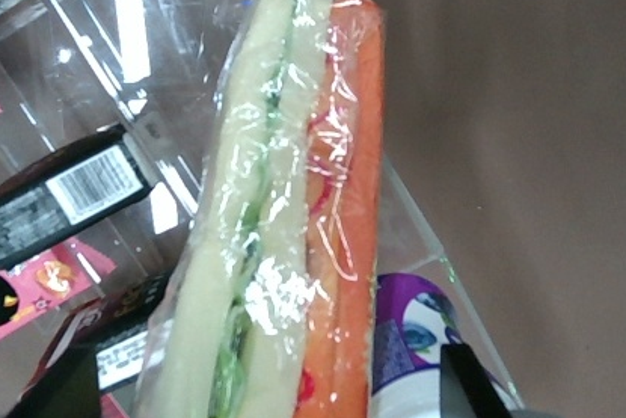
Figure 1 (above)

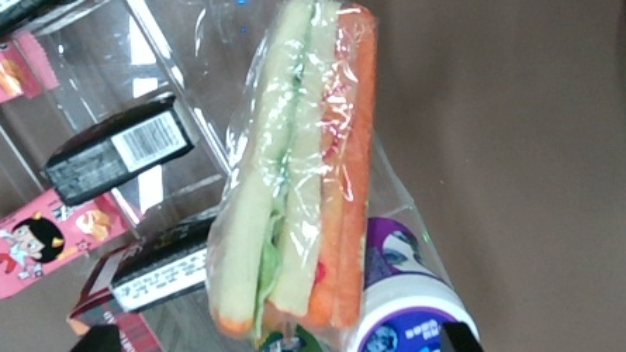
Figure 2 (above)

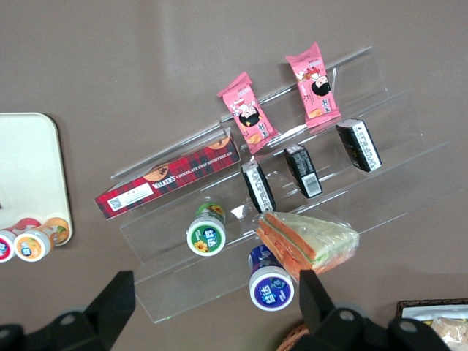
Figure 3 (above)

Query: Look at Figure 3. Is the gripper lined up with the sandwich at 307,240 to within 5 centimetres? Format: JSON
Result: {"result": false}
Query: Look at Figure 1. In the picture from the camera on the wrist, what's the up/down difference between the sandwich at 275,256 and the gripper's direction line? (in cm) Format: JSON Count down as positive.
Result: {"down_cm": -2.9}
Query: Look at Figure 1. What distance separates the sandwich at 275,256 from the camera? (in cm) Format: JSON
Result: {"result_cm": 14.2}
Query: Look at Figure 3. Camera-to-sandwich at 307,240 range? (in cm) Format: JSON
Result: {"result_cm": 32.4}
